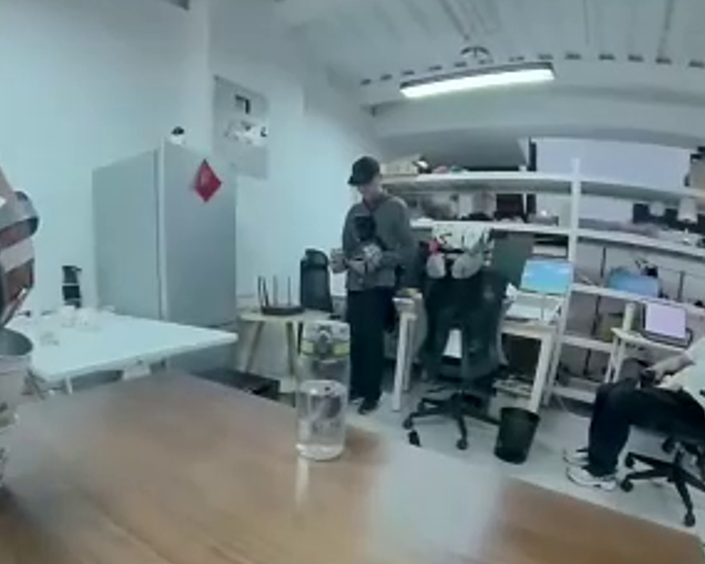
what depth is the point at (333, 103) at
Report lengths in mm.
I'd estimate 3597 millimetres.

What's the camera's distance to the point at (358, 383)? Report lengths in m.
Around 2.567 metres.

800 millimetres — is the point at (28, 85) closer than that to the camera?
No.

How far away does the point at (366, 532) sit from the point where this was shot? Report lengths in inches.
I'd say 12.1 inches.

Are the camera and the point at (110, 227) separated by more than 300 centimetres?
No.

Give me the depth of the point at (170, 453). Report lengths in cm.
Looks like 40.8 centimetres.

